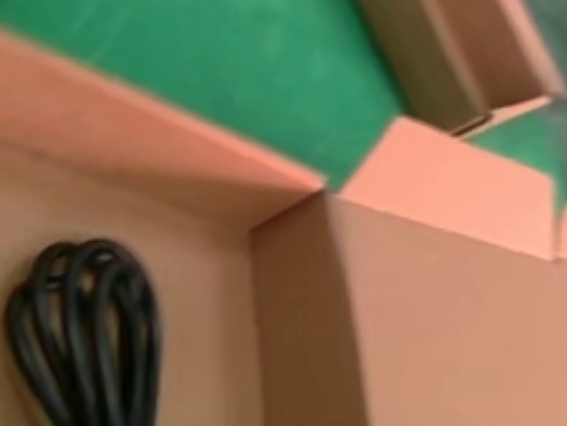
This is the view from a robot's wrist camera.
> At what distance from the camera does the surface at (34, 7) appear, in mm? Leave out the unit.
371
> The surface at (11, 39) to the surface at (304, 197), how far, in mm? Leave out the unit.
155
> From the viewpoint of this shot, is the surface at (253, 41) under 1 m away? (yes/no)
yes
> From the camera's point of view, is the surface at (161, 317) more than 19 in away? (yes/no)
no
